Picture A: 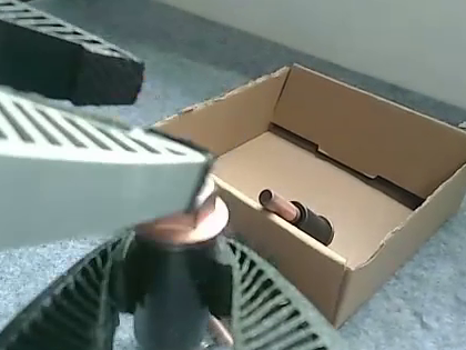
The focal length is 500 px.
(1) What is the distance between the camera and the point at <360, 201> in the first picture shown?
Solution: around 34.2 cm
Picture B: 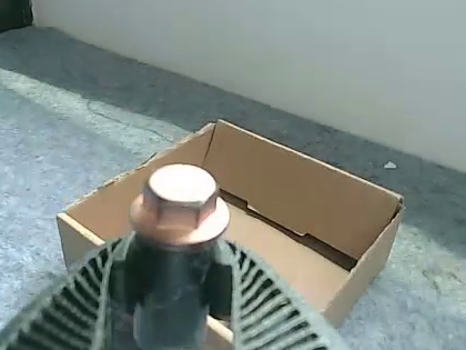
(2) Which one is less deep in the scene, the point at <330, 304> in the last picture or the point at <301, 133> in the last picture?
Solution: the point at <330, 304> in the last picture
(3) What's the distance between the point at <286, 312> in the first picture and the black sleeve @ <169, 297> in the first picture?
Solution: around 2.7 cm
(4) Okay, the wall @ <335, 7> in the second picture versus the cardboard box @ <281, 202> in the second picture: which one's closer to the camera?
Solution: the cardboard box
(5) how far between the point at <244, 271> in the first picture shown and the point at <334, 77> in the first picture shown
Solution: around 42.4 cm
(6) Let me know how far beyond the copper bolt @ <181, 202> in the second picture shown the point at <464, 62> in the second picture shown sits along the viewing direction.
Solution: around 29.9 cm
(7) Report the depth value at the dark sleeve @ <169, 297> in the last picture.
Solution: around 11.0 cm
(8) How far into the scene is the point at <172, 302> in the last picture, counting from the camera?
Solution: around 11.1 cm
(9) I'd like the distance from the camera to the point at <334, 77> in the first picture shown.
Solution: around 50.5 cm
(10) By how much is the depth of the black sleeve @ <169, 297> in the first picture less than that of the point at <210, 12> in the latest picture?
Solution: 41.1 cm
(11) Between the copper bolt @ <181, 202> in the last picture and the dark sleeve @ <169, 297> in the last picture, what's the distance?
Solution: around 2.2 cm
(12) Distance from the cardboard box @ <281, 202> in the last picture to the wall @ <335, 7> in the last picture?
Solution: around 19.5 cm
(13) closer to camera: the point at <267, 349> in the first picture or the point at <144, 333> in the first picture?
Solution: the point at <267, 349> in the first picture
